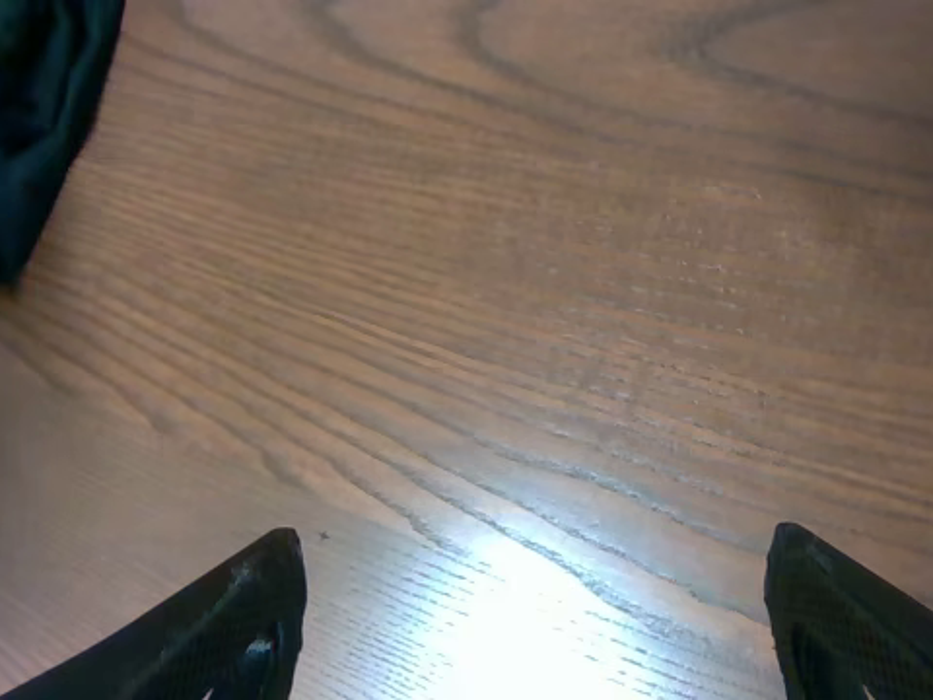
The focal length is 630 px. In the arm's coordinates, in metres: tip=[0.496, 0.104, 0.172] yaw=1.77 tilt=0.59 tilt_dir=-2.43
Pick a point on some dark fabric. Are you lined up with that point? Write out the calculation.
Dark fabric: at (12, 55)
Where the gripper would land: (665, 464)
Error right in the picture: about -0.361 m
Error up in the picture: about 0.220 m
Picture right, in the arm's axes = (cos(yaw), sin(yaw)) = (cos(1.77), sin(1.77)) = (-0.198, 0.980)
Picture up, in the arm's axes = (-sin(yaw), cos(yaw)) = (-0.980, -0.198)
Move = error right * picture right + error up * picture up = -0.361 * (-0.198, 0.980) + 0.220 * (-0.980, -0.198) = (-0.144, -0.397) m
New position = tip + move = (0.496, 0.104) + (-0.144, -0.397) = (0.352, -0.293) m
Distance to move = sqrt((-0.144)^2 + (-0.397)^2) = 0.422 m
Lined up (within 0.02 m)? 0.422 >= 0.02, so no
